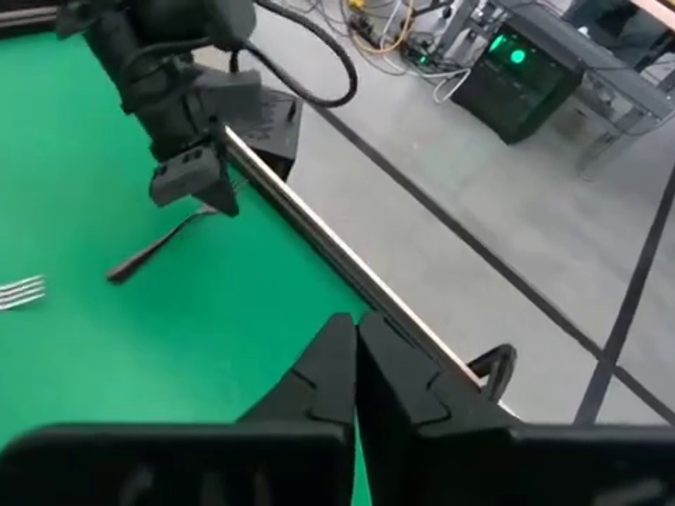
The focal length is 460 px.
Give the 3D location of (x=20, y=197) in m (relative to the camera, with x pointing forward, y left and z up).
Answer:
(0.453, 0.333, 0.058)

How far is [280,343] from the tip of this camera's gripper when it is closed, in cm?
39.3

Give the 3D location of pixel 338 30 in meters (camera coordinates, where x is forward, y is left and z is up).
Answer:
(2.676, 0.001, 1.311)

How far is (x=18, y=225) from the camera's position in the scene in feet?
1.434

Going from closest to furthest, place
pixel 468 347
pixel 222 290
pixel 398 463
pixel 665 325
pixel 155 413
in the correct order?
pixel 398 463, pixel 155 413, pixel 222 290, pixel 468 347, pixel 665 325

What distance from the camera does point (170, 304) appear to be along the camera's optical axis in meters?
0.463

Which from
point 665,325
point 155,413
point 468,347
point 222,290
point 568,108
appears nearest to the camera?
point 155,413

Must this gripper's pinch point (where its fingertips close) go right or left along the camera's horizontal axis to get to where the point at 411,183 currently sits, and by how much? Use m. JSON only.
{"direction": "right", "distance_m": 0.330}

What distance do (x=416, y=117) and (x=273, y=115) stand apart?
4.990 feet

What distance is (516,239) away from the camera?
217.0 cm

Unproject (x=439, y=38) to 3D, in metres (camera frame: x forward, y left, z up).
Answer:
(2.913, -0.637, 1.355)

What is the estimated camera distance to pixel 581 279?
217.3cm

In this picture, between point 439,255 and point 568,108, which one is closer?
point 439,255

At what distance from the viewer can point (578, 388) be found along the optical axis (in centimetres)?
177.5

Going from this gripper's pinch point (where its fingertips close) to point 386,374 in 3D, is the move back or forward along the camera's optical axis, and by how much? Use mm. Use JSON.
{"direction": "back", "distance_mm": 35}

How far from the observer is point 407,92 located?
2578 millimetres

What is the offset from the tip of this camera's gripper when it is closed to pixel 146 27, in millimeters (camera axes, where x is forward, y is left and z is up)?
(233, 152, 194)

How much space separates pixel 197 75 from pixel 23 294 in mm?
259

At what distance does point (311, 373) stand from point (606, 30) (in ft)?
10.352

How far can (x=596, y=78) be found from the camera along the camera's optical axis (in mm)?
2409

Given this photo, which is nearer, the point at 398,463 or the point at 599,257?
the point at 398,463

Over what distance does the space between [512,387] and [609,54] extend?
70.60 inches

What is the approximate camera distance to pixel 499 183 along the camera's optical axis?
238.8cm

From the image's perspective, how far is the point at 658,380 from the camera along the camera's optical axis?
1.973m

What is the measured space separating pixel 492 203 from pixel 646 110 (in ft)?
3.081

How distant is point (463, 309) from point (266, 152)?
3.552 feet

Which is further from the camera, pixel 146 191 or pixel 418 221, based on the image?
pixel 418 221
